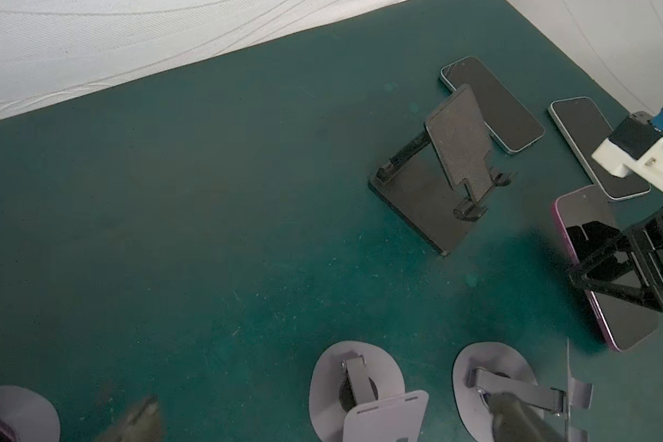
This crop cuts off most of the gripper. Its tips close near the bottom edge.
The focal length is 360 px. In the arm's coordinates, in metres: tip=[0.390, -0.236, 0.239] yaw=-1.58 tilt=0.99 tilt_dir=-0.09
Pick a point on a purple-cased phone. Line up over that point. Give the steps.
Purple-cased phone: at (628, 321)
Going straight down, the gripper lands at: (284, 429)
Gap right in the picture ~ 0.326 m
Gap up in the picture ~ 0.082 m
Picture right, in the arm's axes = (cos(yaw), sin(yaw)) = (cos(-1.58), sin(-1.58)) = (-0.009, -1.000)
Picture up, in the arm's axes = (-sin(yaw), cos(yaw)) = (1.000, -0.009)
Move = gap right * picture right + gap up * picture up = 0.326 * (-0.009, -1.000) + 0.082 * (1.000, -0.009) = (0.079, -0.327) m
Target = tip + move = (0.390, -0.236) + (0.079, -0.327) = (0.469, -0.563) m
Length of the move = sqrt(0.079**2 + (-0.327)**2) = 0.336 m
Already lined up (within 0.02 m)? 0.336 >= 0.02, so no
